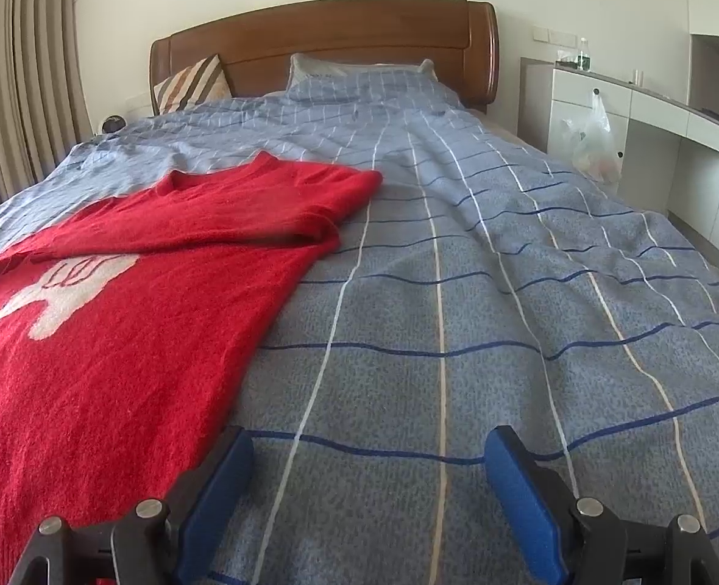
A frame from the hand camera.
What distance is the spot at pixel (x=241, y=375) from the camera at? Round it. 14 centimeters
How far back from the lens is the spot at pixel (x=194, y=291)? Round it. 19 centimeters
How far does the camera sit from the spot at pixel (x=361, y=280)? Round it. 19 centimeters
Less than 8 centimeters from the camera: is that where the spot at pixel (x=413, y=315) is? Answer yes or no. no
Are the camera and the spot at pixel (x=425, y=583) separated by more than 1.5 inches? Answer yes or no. yes
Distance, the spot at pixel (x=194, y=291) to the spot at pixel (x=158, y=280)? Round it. 4 centimeters
